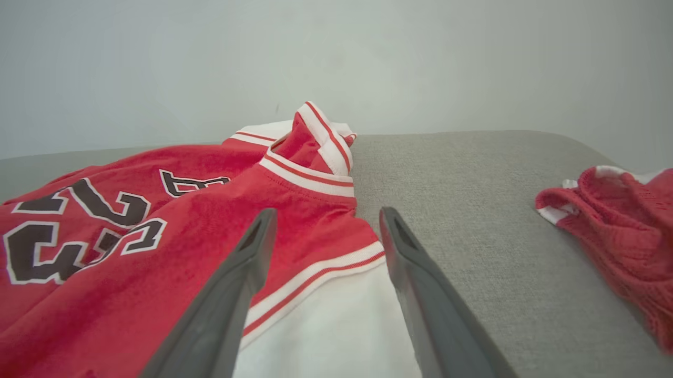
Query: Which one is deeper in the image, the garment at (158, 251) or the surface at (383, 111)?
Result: surface at (383, 111)
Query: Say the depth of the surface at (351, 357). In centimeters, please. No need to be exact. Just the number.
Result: 14
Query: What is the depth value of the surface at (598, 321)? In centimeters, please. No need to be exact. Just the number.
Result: 14
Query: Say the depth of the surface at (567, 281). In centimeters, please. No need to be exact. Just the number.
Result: 16
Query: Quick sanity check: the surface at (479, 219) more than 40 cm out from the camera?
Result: No.
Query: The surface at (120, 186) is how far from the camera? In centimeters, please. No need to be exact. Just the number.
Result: 22
